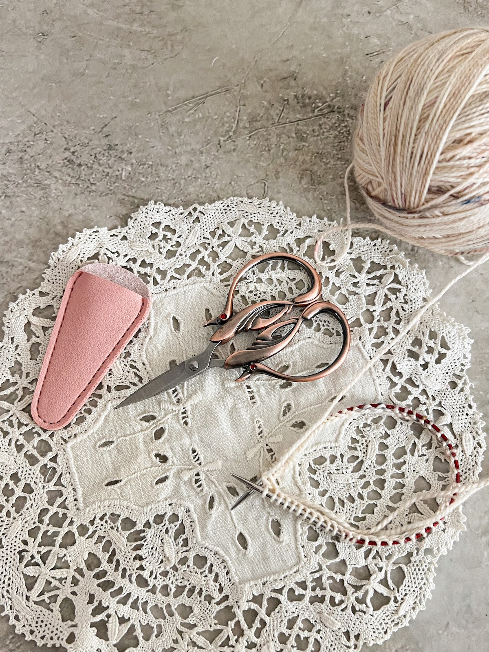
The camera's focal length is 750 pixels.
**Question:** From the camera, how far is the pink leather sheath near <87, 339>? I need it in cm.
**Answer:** That's 34.9 cm.

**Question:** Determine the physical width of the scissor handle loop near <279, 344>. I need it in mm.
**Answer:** That'd be about 29 mm.

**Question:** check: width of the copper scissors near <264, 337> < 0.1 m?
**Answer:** yes

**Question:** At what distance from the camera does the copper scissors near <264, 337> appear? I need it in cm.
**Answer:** I'd estimate 34.2 cm.

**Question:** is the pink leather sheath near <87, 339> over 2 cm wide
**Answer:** yes

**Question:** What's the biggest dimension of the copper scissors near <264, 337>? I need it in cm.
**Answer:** 10.7 cm, roughly.

